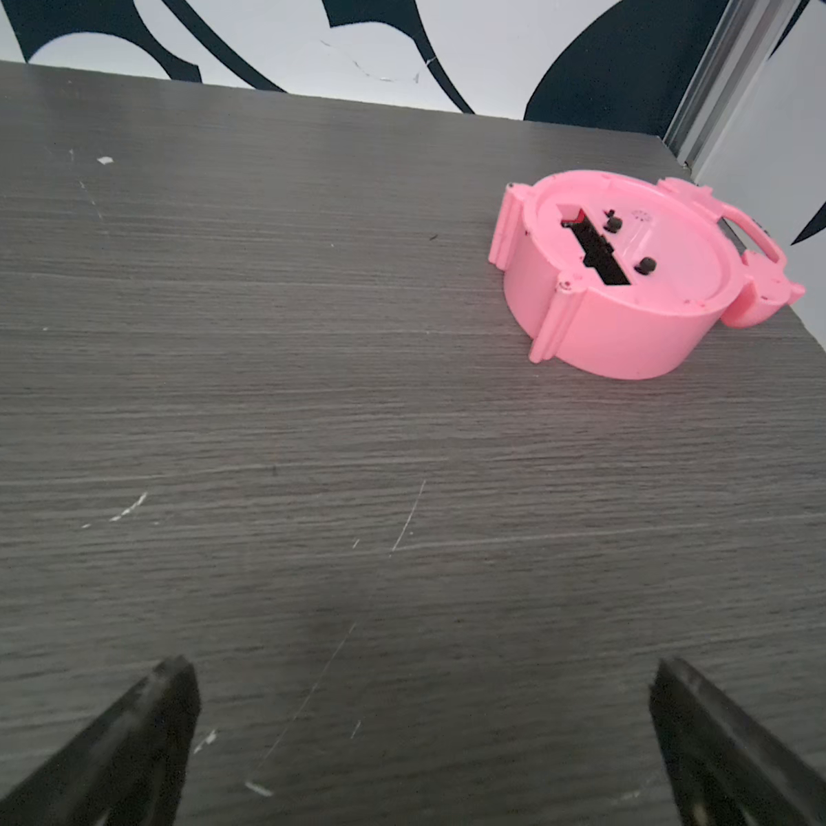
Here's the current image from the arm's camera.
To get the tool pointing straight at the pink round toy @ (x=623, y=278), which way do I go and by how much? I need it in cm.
Right by 7.2cm; up by 4.7cm
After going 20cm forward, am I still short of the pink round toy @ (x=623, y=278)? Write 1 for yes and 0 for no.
0
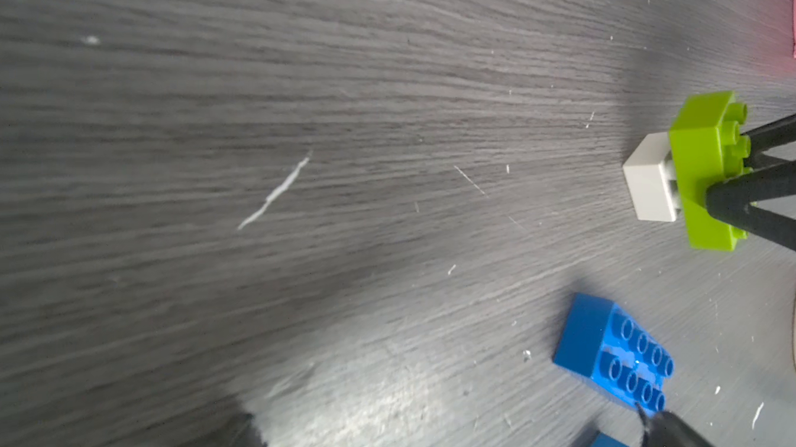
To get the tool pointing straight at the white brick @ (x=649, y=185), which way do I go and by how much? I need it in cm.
Right by 9.9cm; up by 1.2cm
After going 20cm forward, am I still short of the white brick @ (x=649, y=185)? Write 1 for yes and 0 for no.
0
